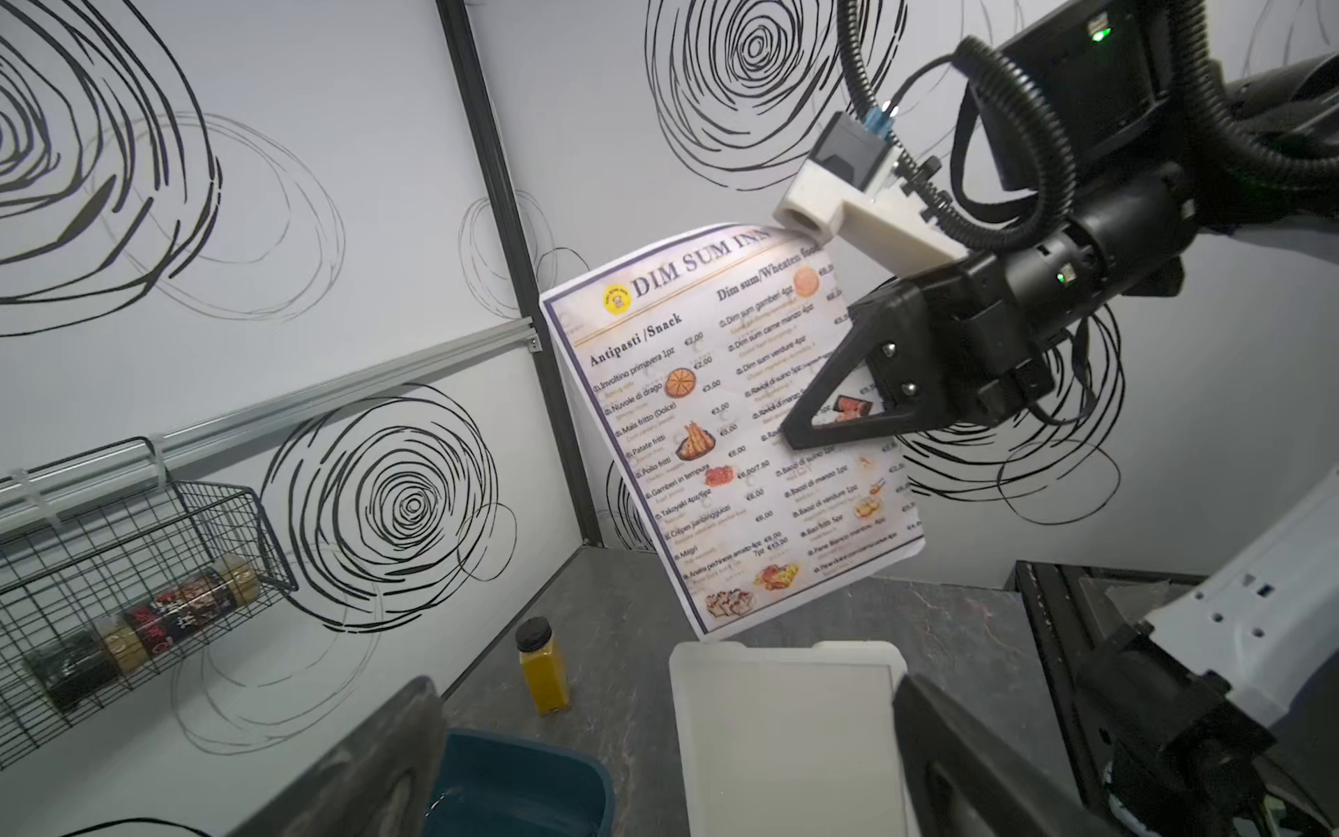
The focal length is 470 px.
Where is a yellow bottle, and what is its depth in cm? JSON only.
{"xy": [542, 674], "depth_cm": 57.2}
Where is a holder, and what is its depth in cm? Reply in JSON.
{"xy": [782, 741], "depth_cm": 35.0}
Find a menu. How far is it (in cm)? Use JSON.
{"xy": [695, 448], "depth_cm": 25.3}
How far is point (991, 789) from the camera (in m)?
0.066
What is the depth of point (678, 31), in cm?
60.4
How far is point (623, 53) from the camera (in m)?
0.643
